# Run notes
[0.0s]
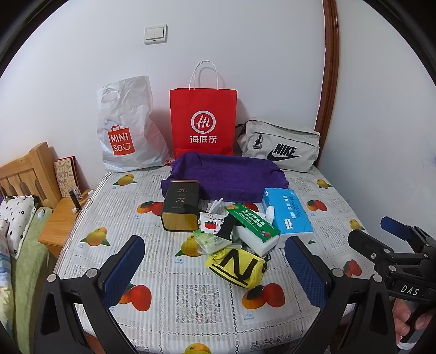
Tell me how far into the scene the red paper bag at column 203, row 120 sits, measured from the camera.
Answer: 0.538 metres
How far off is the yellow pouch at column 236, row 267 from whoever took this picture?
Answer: 0.286 metres
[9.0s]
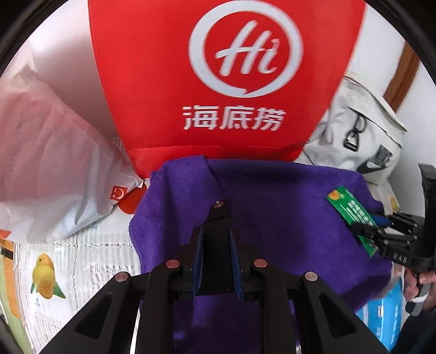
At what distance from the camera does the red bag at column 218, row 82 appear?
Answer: 0.108 metres
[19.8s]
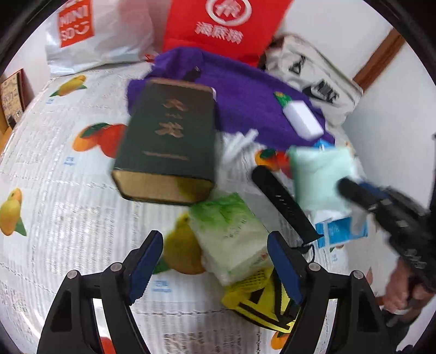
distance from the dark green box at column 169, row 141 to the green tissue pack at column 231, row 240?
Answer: 0.088 metres
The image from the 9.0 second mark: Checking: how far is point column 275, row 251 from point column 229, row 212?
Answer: 0.082 metres
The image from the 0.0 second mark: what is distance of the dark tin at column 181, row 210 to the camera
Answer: 0.340 metres
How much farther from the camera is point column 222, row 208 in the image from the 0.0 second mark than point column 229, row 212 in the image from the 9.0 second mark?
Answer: 0.301 metres
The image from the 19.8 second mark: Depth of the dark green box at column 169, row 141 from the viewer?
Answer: 0.116 metres
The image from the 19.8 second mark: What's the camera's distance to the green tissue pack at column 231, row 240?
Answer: 0.126 metres
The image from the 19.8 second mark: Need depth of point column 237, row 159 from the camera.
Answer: 0.212 metres
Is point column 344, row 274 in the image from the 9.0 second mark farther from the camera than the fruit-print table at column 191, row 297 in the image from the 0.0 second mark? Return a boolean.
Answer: false
